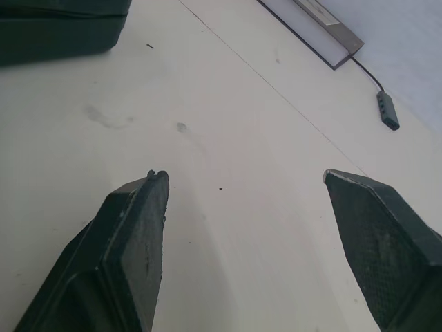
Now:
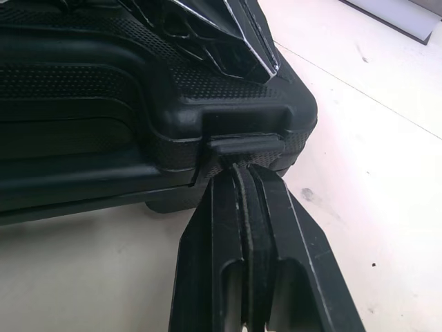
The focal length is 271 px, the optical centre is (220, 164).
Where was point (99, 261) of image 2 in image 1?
out of view
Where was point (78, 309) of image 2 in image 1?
out of view
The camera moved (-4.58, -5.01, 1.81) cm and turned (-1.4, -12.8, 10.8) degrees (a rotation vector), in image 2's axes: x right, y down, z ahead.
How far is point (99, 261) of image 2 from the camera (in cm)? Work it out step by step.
Match in image 1: out of view, so can't triangulate
Estimated depth ≈ 10.6 cm
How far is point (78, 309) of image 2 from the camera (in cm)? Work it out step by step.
Match in image 1: out of view, so can't triangulate
Estimated depth ≈ 9.4 cm
